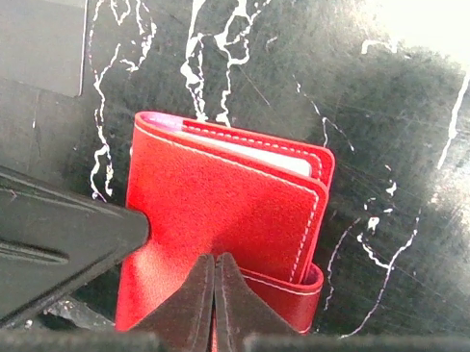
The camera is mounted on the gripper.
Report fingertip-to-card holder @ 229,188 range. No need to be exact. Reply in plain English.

1 in away.

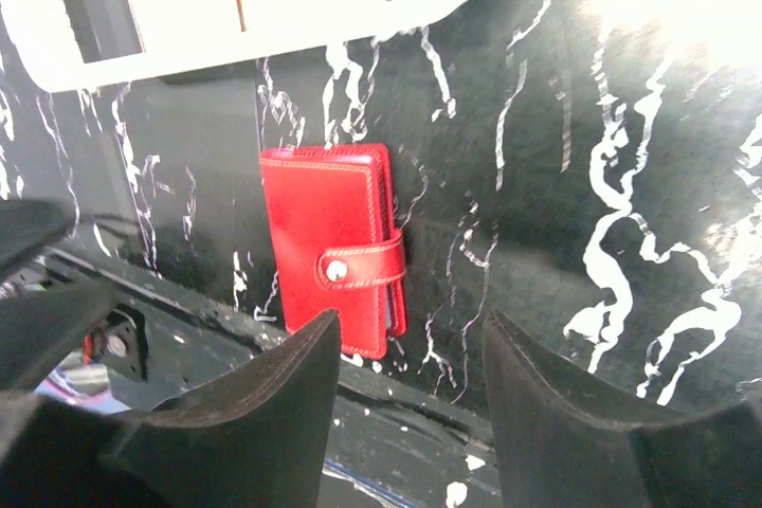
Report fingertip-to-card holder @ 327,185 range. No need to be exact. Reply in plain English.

4 in away.

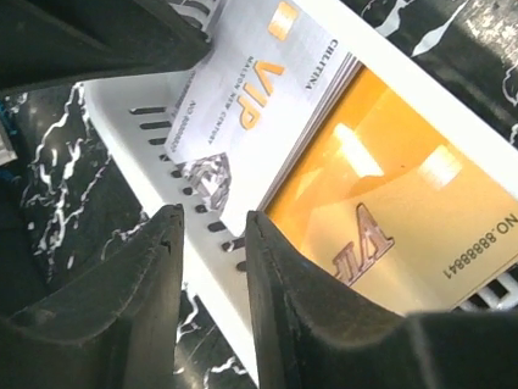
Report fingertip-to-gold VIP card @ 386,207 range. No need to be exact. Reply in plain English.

2 in away.

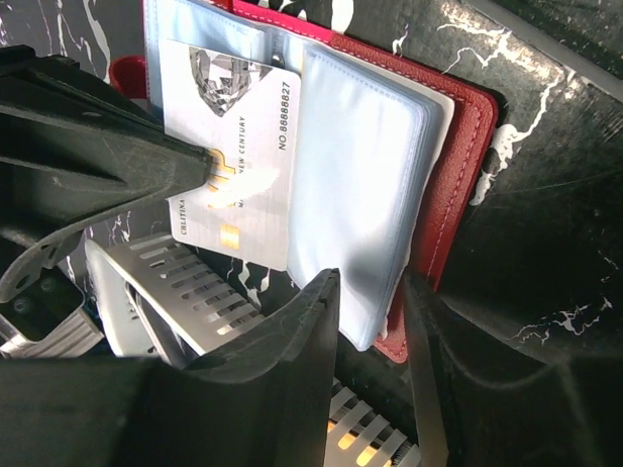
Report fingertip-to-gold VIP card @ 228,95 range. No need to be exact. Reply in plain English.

3 in away.

